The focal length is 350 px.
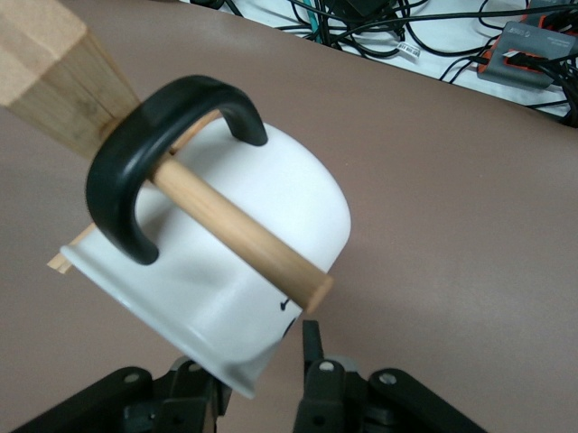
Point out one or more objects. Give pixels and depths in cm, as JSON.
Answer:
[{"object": "rack peg", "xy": [237, 233], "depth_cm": 8.4}]

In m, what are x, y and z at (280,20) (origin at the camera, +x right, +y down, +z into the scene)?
(-0.015, -0.263, 0.456)

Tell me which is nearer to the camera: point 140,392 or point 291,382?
point 140,392

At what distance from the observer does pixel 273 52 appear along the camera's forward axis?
44.4cm

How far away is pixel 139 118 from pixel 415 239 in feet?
1.286

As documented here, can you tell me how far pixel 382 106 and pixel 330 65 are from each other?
8.5 centimetres

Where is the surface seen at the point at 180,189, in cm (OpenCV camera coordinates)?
(-2.9, -0.8, 9.0)

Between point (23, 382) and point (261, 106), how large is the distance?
40.2 cm

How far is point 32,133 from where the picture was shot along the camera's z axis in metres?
0.403

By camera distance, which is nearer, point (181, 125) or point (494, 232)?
point (181, 125)

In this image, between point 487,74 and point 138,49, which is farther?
point 487,74

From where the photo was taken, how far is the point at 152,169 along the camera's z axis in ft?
0.304

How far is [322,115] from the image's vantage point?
0.440 metres

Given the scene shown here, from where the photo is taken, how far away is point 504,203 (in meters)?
0.447

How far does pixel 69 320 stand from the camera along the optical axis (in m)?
0.379

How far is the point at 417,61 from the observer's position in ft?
1.553

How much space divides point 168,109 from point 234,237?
0.040m

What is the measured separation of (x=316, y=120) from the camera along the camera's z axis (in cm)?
43.8
